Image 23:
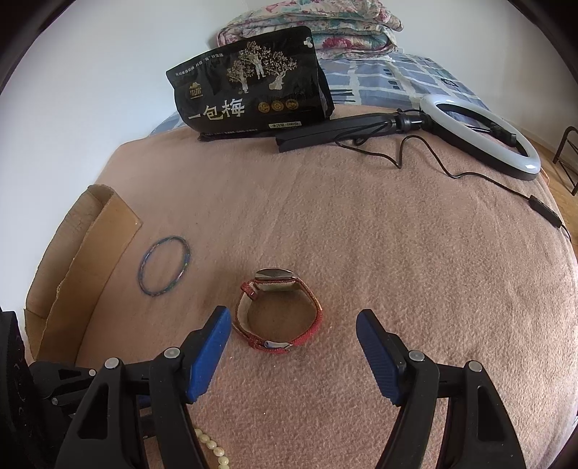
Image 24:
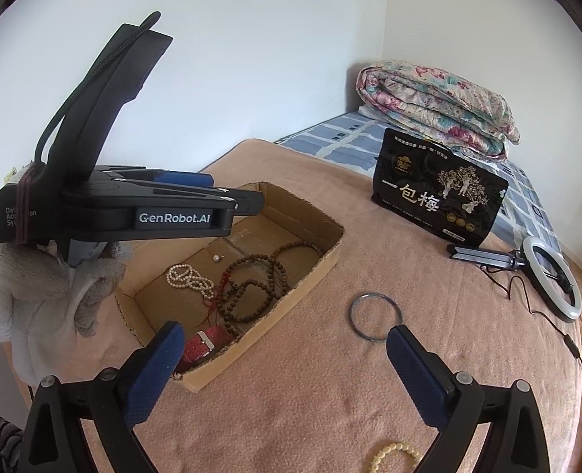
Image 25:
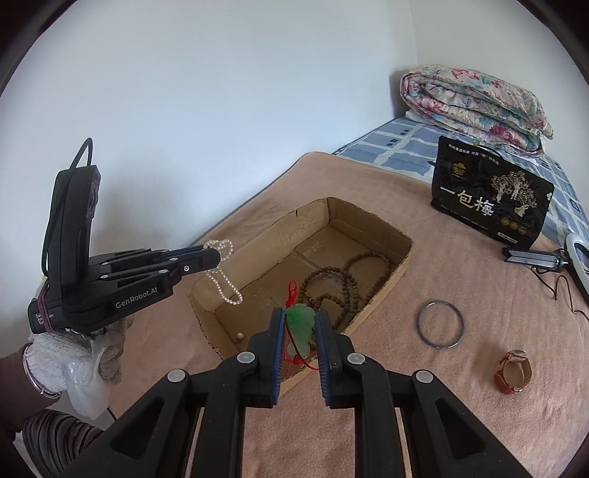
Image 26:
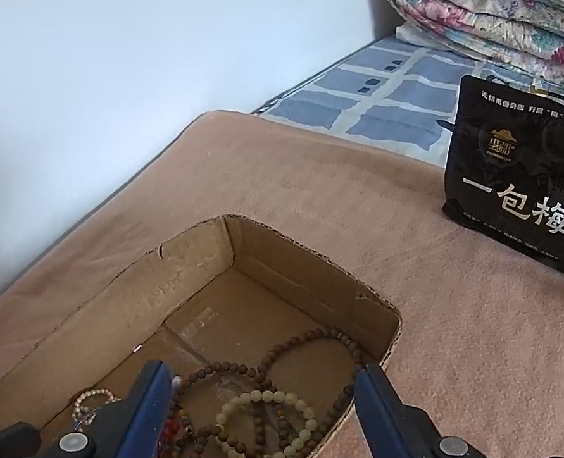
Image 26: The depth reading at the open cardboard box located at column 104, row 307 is 252 millimeters.
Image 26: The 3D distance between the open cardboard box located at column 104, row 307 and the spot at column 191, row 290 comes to 78 millimeters.
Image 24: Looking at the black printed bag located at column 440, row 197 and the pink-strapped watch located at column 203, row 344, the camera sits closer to the pink-strapped watch.
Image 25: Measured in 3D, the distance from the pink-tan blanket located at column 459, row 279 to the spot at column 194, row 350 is 403 millimeters.
